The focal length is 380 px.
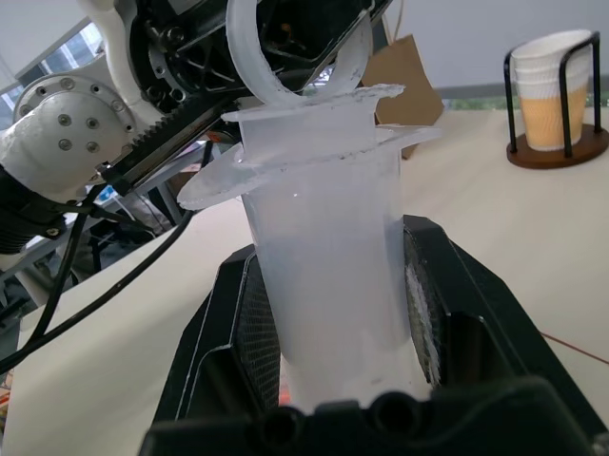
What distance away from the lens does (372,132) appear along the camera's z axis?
0.255ft

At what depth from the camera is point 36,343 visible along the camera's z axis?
24.0 cm

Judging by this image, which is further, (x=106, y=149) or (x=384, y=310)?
(x=106, y=149)

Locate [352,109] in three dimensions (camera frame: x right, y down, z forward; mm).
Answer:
(11, -24, 76)

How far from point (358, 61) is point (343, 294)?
0.170 feet

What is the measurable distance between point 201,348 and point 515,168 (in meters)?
0.491

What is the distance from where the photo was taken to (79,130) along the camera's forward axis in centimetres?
19.0

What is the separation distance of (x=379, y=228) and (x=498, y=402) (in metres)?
0.037

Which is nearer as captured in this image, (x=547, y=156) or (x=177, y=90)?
(x=177, y=90)

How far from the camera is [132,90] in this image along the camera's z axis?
5.33 inches

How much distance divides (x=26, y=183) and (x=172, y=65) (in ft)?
0.458

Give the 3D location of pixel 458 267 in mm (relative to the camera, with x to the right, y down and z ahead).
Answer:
(30, 8, 71)

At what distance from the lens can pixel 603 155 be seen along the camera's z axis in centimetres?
43.1

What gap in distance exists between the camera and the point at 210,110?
4.54 inches

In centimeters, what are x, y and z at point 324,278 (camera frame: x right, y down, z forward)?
(0.6, 1.1, 8.0)

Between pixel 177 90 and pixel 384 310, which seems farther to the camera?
pixel 177 90

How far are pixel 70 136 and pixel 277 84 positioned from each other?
0.533 feet

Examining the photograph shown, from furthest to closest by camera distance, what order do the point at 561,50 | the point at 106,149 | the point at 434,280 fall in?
the point at 561,50 → the point at 106,149 → the point at 434,280

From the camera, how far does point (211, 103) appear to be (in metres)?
0.115

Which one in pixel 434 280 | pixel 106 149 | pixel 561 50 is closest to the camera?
pixel 434 280

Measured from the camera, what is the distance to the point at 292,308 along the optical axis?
0.275 feet

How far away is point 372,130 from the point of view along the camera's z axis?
0.254 ft
